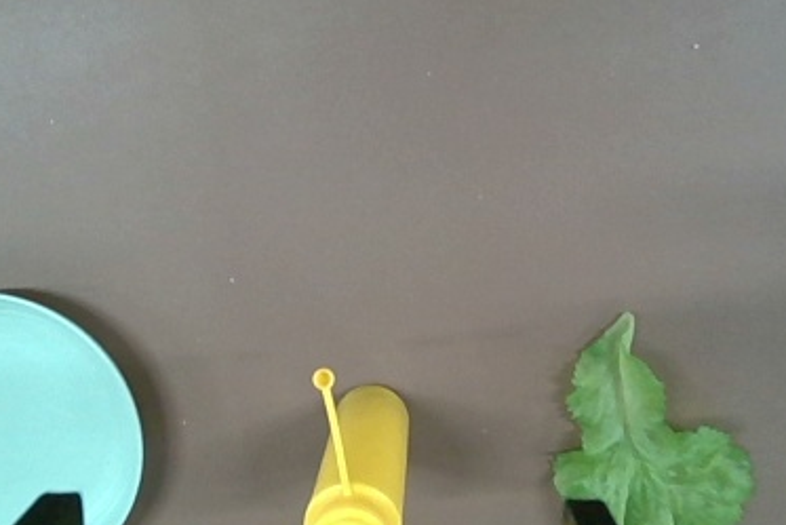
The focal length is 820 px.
Sliding the green lettuce leaf at (677, 490) toward the yellow squeeze bottle at (352, 517)? Push it right or left, as the camera sees it? left
If a scanner moves across this frame right to left, which of the yellow squeeze bottle at (352, 517) or the green lettuce leaf at (677, 490) gets scanned earlier? the green lettuce leaf
